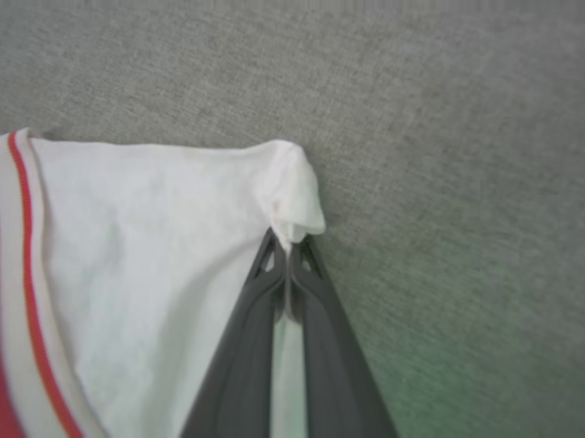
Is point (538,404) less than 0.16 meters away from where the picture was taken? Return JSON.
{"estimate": true}

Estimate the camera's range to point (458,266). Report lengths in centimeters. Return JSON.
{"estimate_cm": 9.1}

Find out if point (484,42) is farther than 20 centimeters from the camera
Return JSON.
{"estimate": false}

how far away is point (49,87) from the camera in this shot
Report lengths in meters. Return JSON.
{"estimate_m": 0.111}

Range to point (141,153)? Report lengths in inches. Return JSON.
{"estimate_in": 4.1}

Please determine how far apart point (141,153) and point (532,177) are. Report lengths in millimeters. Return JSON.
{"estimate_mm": 128}

